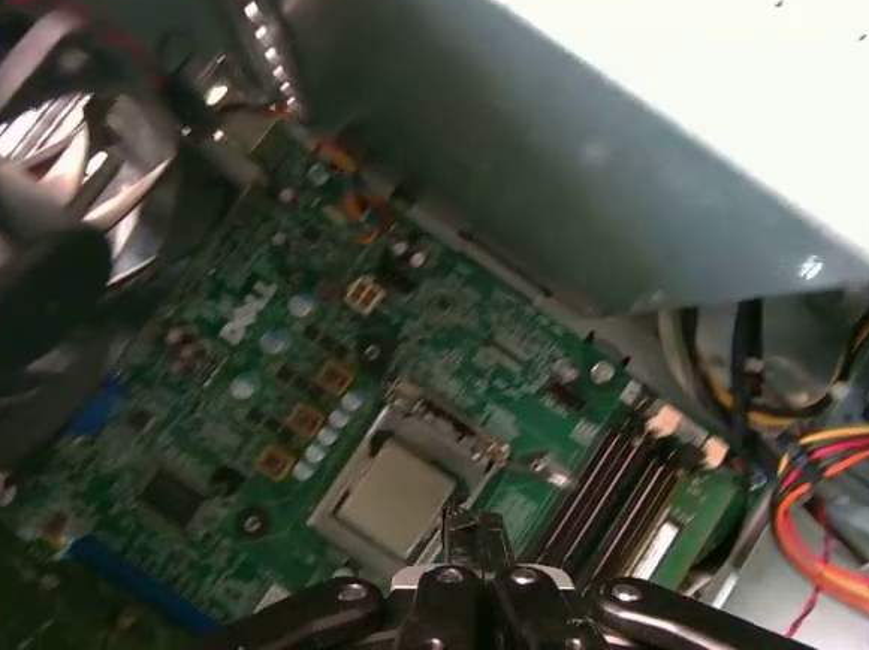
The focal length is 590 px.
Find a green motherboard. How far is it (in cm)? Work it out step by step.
Pixel: (314, 307)
Endpoints: (209, 616), (462, 254)
Span in the image = sqrt((462 - 209)^2 + (616 - 254)^2) = 442 px
Actual span ≈ 15.8 cm
Distance = focal length * actual span / span in the image = 590 * 15.8 / 442 = 21.1 cm
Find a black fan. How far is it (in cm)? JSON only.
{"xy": [75, 183], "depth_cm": 11.8}
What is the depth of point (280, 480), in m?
0.21
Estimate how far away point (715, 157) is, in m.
0.09
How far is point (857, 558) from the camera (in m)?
0.21
